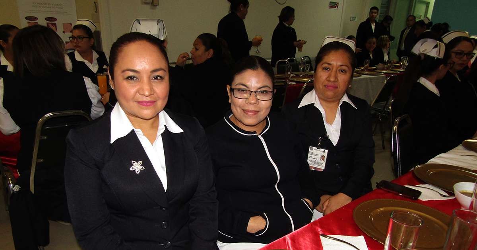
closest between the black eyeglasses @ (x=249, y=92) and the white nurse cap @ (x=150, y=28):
the black eyeglasses
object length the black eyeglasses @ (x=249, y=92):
0.14 meters
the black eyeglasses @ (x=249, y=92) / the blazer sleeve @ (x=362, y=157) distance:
0.56 meters
